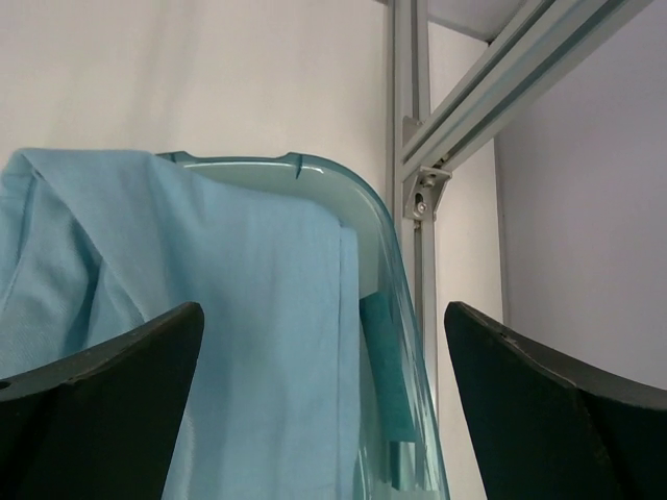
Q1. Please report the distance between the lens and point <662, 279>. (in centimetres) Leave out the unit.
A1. 33.9

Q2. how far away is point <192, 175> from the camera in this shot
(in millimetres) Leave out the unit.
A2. 310

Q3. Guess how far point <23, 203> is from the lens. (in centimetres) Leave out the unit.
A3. 24.4

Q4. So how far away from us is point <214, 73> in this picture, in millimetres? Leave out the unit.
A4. 436

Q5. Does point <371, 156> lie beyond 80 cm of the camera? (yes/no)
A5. no

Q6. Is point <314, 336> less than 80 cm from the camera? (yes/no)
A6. yes

